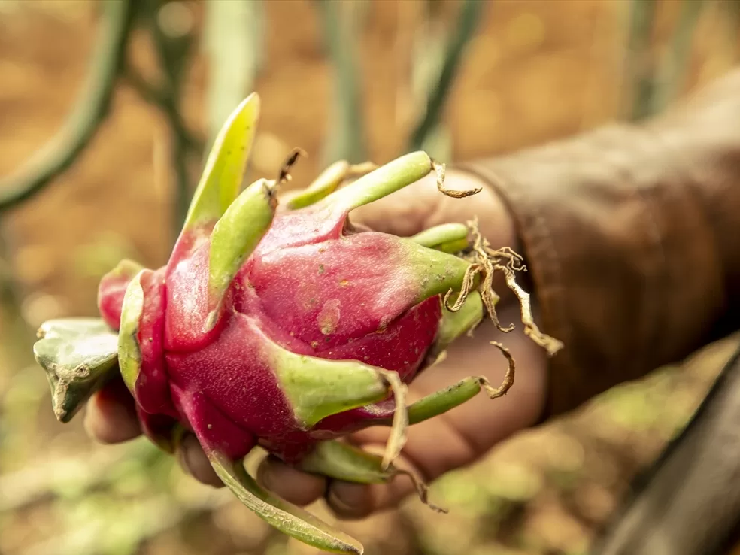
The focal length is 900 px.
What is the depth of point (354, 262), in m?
0.268
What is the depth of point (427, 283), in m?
0.266
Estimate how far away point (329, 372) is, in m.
0.249
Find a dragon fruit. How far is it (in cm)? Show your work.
Location: (283, 325)
Endpoints: (53, 379), (518, 267)
Span in the image = sqrt((518 - 53)^2 + (379 - 267)^2) = 478 px
Physical span ≈ 14.5 cm
Distance = focal length * physical span / span in the image = 900 * 14.5 / 478 = 27.3 cm
